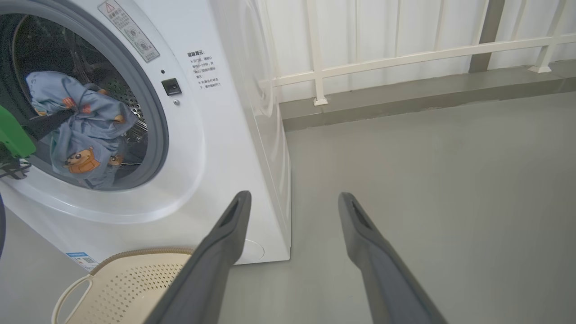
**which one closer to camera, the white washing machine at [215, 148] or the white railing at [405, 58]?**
white washing machine

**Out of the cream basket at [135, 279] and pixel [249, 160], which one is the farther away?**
cream basket at [135, 279]

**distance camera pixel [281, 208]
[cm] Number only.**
49.5

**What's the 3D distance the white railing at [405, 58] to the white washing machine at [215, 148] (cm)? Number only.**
98.9

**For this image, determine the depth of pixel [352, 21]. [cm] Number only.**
92.3

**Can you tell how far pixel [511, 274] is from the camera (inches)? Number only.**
17.1

